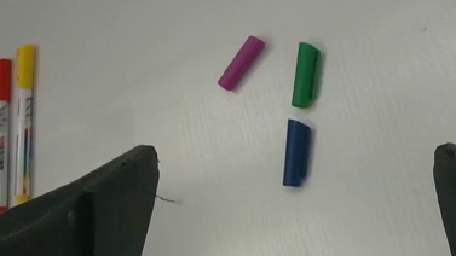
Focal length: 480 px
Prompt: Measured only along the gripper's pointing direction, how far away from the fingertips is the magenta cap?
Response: 15.2 centimetres

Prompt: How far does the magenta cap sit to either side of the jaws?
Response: left 2.8 centimetres

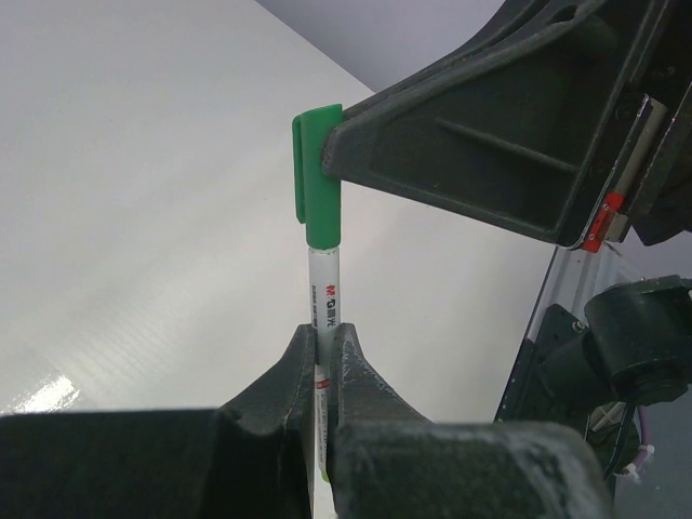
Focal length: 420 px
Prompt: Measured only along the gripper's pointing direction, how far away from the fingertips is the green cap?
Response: 1.6 centimetres

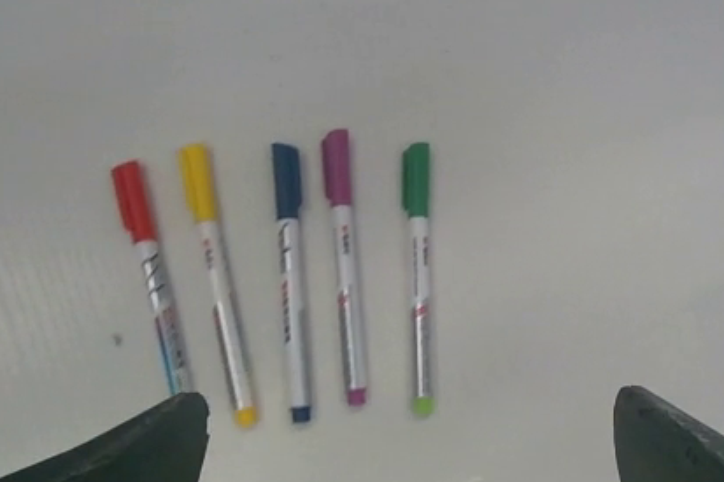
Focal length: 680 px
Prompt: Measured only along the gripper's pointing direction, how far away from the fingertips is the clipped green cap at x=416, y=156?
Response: 21.3 centimetres

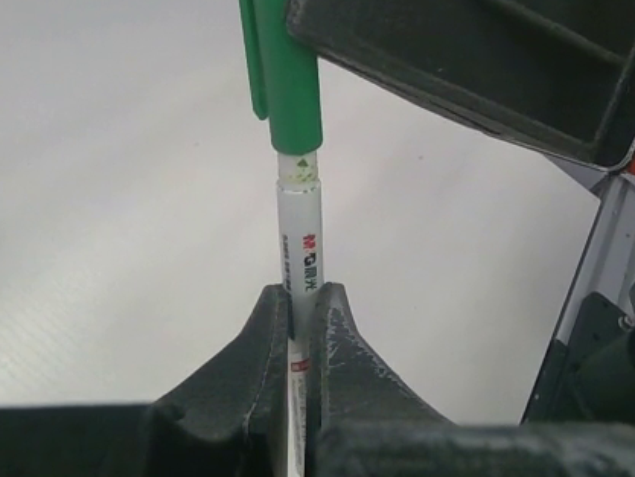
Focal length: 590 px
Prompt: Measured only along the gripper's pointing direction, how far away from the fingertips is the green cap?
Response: 1.6 centimetres

